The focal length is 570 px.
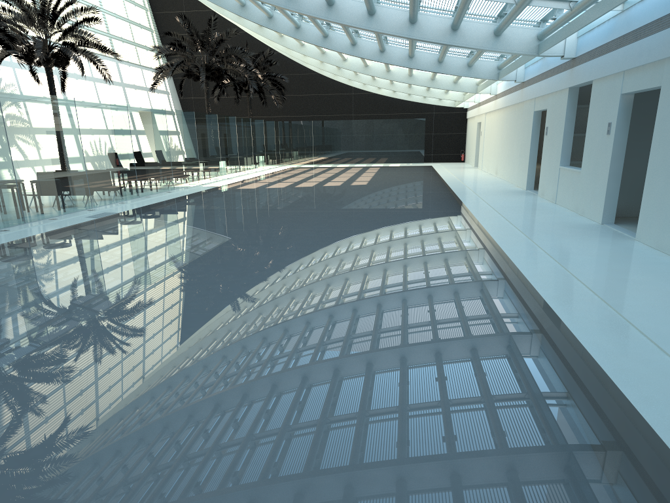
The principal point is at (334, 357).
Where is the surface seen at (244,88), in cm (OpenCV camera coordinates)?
(-538, -1600, 3387)

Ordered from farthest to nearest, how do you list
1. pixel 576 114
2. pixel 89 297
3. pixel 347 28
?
pixel 347 28 > pixel 576 114 > pixel 89 297

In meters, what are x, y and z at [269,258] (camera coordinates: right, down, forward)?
(-0.97, -1.49, 8.54)

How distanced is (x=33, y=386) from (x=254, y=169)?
28.5m

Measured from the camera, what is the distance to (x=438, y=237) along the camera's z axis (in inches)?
396

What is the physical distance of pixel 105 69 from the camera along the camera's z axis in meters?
21.3

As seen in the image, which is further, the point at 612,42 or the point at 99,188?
the point at 99,188

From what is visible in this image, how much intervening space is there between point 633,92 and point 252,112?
31.8 m

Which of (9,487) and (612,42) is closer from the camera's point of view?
(9,487)

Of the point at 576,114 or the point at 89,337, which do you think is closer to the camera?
the point at 89,337

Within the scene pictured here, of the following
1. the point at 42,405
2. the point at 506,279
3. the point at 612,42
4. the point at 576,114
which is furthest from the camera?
the point at 576,114

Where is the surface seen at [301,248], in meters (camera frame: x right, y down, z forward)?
(-0.55, -1.77, 9.26)

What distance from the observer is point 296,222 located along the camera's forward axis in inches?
479

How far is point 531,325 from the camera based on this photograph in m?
5.32

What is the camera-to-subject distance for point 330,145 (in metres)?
36.3

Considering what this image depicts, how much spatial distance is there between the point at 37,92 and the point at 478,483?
1040 inches

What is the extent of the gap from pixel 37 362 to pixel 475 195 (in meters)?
14.5

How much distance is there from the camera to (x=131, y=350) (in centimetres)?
489

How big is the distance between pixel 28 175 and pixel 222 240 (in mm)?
5475

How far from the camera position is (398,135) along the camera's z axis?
35.6 metres

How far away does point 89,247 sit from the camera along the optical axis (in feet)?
31.8

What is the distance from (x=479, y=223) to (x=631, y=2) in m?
4.30

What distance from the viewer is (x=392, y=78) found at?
2430 cm
